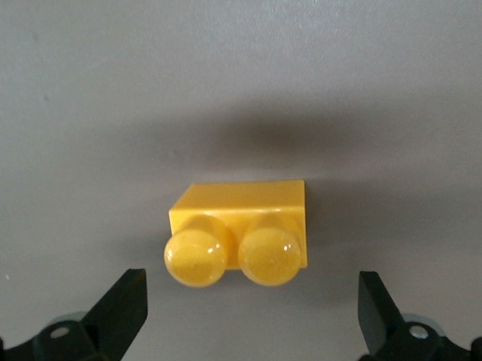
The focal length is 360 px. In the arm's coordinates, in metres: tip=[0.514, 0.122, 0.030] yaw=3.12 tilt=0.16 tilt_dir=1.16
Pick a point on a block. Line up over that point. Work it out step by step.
Block: pixel (238, 230)
Spot straight below the gripper: (262, 238)
Gap right in the picture: about -0.007 m
Gap up in the picture: about 0.024 m
Picture right, in the arm's axes = (cos(yaw), sin(yaw)) = (cos(3.12), sin(3.12)) = (-1.000, 0.022)
Picture up, in the arm's axes = (-sin(yaw), cos(yaw)) = (-0.022, -1.000)
Move = gap right * picture right + gap up * picture up = -0.007 * (-1.000, 0.022) + 0.024 * (-0.022, -1.000) = (0.006, -0.024) m
Target = tip + move = (0.514, 0.122) + (0.006, -0.024) = (0.520, 0.098) m
Distance to move = sqrt(0.006^2 + (-0.024)^2) = 0.025 m
Lined up to begin with (within 0.02 m)? 0.025 >= 0.02, so no
